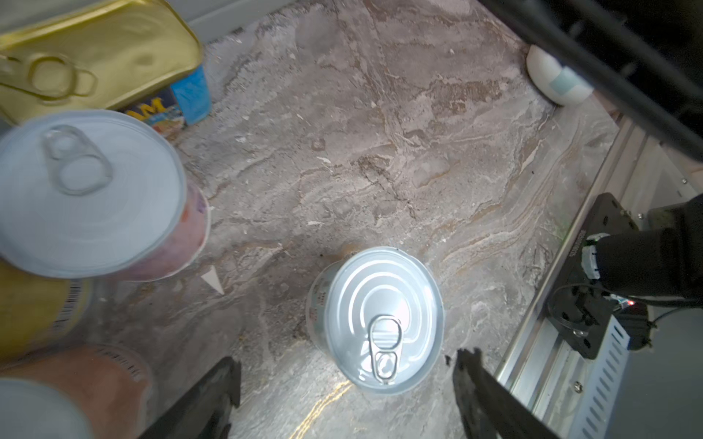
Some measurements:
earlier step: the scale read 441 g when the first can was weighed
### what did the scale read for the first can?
441 g

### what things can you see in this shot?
there are several cans, a gold tin, a marbled surface, dark gripper fingers, a whitish rounded object and some metal robot hardware.

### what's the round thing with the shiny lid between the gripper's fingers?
it's a can with a pull-tab lid.

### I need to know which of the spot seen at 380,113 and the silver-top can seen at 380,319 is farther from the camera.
the spot seen at 380,113

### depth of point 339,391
7.2 inches

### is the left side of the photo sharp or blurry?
pretty blurry

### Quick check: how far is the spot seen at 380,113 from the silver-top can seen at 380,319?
7.4 inches

